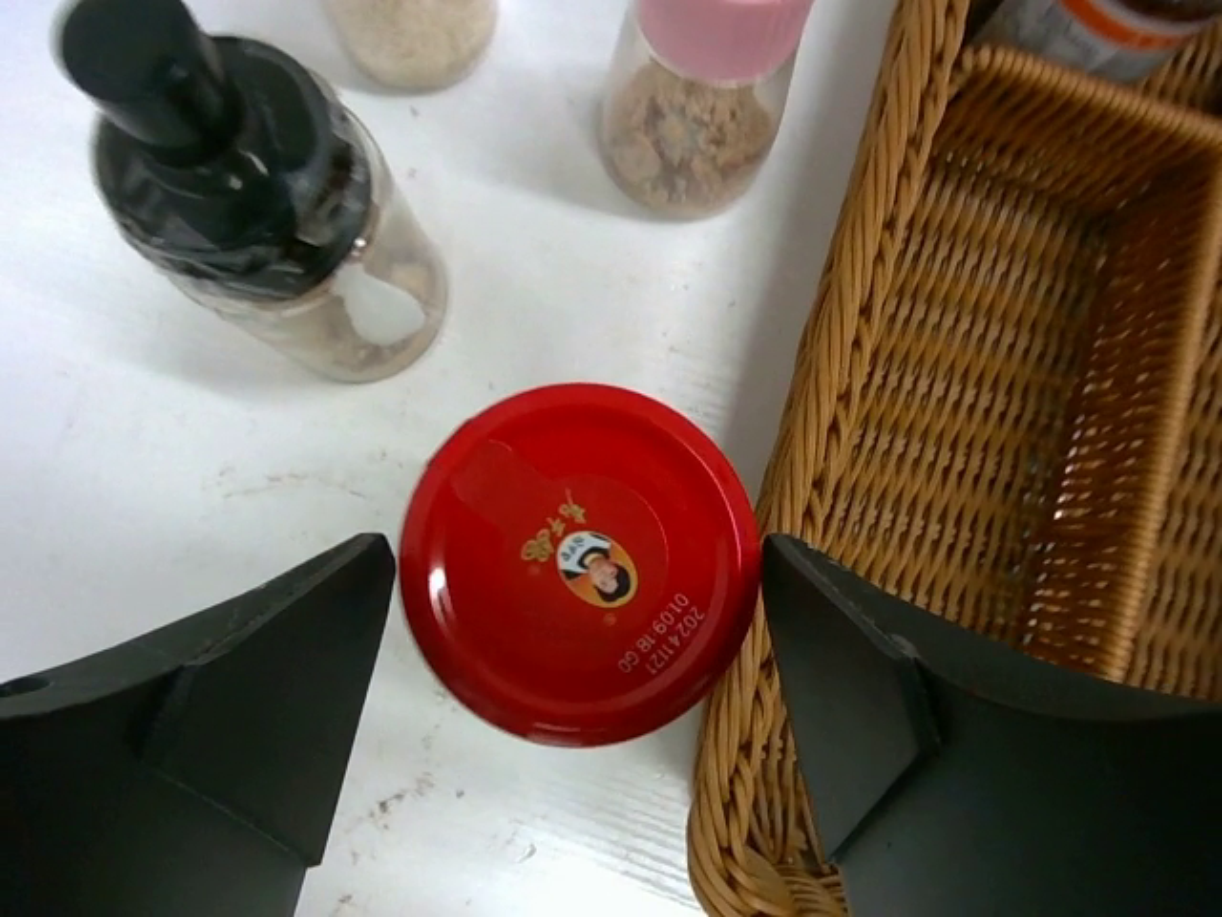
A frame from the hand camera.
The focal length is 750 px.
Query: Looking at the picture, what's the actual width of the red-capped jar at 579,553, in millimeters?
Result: About 62 mm across.
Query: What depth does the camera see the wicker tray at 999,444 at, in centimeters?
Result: Roughly 26.8 cm from the viewpoint.
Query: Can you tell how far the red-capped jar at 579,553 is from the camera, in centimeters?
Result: Estimated at 13.3 cm.
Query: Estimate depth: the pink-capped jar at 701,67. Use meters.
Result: About 0.201 m from the camera.
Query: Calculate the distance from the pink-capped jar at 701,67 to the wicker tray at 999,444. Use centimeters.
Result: My estimate is 16.8 cm.
